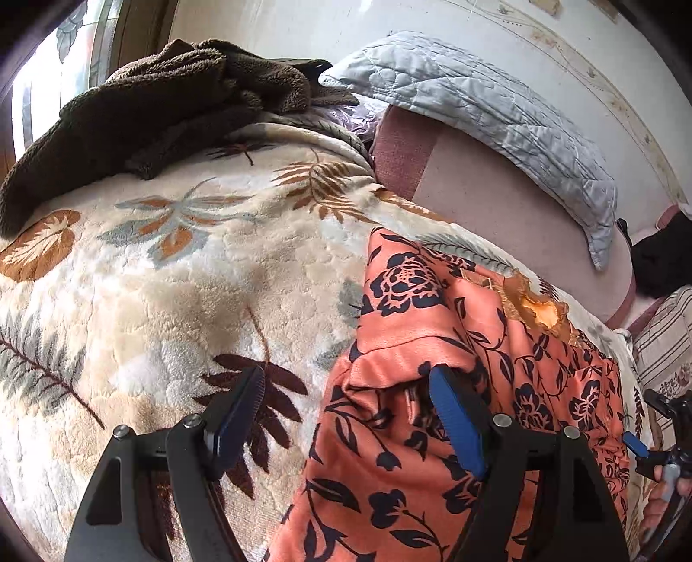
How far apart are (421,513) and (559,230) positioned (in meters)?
0.513

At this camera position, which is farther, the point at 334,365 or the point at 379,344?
the point at 334,365

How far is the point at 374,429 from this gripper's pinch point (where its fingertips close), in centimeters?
4.1

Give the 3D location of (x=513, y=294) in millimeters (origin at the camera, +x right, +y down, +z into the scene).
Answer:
(213, -4, 287)

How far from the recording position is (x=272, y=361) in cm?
16.0

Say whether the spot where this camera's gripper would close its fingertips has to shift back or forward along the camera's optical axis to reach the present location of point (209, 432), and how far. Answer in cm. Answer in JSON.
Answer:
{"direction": "back", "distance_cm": 6.5}

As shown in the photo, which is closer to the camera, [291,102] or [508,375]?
[508,375]

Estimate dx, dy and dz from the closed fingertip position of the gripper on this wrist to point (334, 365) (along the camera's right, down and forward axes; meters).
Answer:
(-0.007, 0.011, 0.044)

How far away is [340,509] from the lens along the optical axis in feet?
0.343

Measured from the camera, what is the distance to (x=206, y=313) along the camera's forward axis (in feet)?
0.480

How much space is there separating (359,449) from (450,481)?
0.059 metres

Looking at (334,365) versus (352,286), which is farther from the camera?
(352,286)

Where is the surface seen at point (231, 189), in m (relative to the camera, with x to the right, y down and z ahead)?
(-0.124, -0.118, 0.255)

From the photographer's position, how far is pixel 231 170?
11.06 inches

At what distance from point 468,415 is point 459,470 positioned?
79mm

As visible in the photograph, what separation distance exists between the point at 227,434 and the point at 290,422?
0.076m

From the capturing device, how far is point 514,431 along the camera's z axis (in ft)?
0.208

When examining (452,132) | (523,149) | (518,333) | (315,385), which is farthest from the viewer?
(452,132)

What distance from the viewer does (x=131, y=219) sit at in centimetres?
18.6

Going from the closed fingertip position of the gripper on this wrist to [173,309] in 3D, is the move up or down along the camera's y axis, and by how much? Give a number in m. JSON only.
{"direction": "up", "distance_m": 0.028}

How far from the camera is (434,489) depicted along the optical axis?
0.118 m

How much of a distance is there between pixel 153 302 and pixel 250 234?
109 mm

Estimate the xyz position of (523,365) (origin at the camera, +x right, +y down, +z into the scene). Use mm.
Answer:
(168, 64, 204)

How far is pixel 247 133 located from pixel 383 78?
0.712 feet

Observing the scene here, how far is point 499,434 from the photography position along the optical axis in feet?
0.208

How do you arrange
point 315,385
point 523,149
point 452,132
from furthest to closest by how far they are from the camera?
point 452,132 → point 523,149 → point 315,385

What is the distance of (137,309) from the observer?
0.123 meters
